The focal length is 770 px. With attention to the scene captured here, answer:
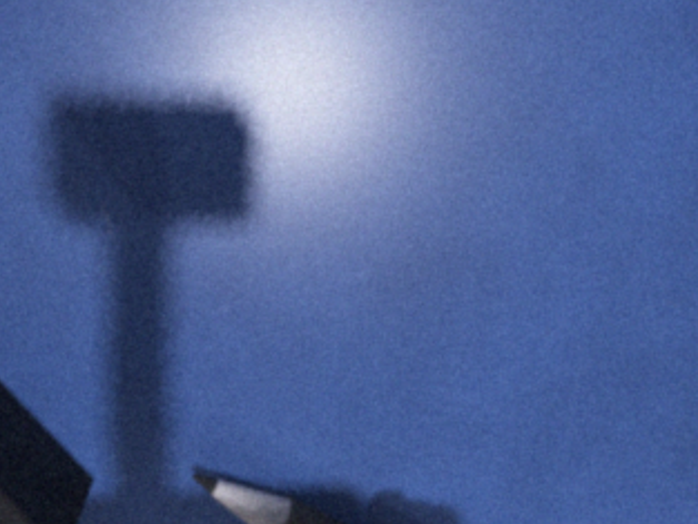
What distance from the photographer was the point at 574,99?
0.624ft

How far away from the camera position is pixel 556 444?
20.5 cm

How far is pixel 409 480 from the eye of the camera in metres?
0.201

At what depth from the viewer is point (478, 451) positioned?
0.664 feet

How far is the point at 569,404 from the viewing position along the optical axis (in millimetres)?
204

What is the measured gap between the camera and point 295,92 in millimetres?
180

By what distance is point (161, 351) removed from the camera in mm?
185

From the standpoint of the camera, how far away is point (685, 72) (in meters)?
0.193

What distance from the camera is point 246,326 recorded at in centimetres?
18.8

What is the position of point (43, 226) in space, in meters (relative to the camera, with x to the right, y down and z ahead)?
(-0.072, -0.008, 0.176)
